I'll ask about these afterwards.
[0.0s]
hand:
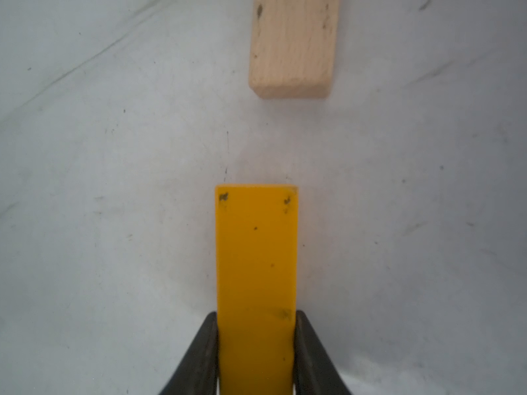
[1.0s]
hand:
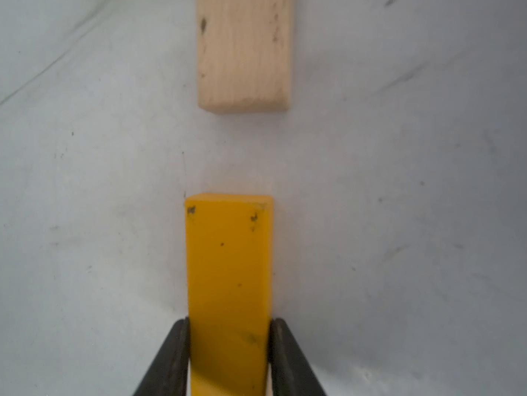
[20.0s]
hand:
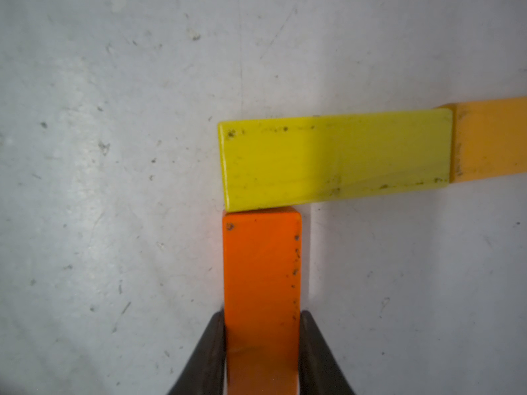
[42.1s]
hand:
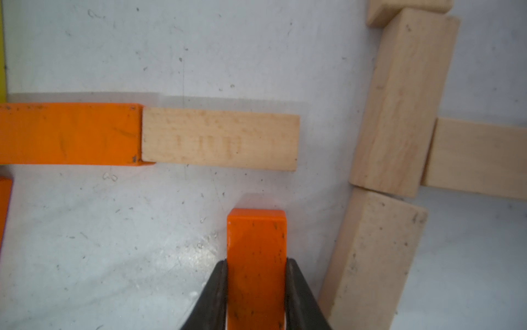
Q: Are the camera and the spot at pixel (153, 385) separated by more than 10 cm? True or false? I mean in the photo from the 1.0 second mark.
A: false
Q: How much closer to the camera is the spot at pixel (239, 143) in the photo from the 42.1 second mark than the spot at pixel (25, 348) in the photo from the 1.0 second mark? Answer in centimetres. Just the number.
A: 3.7
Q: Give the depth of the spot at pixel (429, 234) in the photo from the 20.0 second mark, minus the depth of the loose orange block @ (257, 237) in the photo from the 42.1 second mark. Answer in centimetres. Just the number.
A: 2.2
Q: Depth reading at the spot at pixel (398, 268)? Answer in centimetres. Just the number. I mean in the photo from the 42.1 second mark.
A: 8.5
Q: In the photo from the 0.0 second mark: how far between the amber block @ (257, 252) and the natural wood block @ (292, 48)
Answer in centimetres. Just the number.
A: 6.5
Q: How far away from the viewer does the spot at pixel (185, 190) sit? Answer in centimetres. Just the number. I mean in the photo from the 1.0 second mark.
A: 9.5
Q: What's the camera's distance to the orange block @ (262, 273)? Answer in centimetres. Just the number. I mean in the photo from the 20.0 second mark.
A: 8.0
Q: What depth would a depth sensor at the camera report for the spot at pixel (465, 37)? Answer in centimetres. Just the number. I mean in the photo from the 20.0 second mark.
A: 9.6
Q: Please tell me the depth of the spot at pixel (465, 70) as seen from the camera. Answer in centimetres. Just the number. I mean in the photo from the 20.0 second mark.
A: 9.8
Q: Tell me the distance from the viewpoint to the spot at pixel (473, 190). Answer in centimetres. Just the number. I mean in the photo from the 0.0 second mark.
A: 7.7
